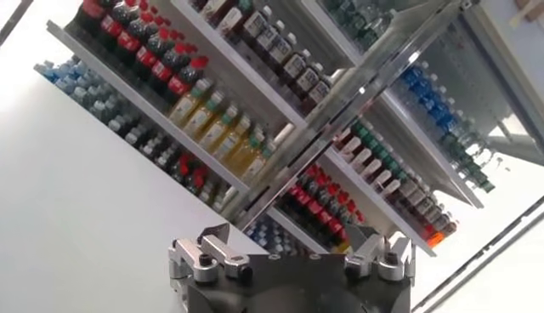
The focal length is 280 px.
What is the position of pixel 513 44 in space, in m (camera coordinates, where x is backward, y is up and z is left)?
(-1.131, 0.473, -0.982)

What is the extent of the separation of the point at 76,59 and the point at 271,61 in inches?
33.73

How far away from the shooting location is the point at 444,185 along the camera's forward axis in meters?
1.616

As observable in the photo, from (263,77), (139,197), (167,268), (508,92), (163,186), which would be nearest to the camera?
(167,268)

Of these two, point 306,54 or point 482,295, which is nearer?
point 306,54

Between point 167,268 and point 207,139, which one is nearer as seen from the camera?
point 167,268

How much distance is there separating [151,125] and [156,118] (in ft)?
0.810

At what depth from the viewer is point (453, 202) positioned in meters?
1.660

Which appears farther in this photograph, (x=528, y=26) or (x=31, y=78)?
(x=528, y=26)

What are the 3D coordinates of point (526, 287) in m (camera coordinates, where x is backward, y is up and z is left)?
(-1.939, -0.879, -1.769)

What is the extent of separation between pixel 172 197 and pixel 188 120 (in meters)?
0.620

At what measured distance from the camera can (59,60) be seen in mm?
1222

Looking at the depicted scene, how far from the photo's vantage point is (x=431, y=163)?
144.1 centimetres

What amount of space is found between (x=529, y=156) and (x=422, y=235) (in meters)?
0.710

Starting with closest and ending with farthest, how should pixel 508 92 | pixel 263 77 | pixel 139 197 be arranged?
pixel 139 197 → pixel 263 77 → pixel 508 92

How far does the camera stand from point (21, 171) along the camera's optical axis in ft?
1.058

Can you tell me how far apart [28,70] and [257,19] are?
76.3 centimetres

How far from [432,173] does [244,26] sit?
1320mm

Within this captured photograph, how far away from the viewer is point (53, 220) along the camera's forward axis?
306 mm

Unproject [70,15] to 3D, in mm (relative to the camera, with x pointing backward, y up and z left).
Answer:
(-1008, 527, 730)

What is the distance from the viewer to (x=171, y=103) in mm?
1064

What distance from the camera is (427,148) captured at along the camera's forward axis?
4.146 ft

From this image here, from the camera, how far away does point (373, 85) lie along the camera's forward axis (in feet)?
3.301
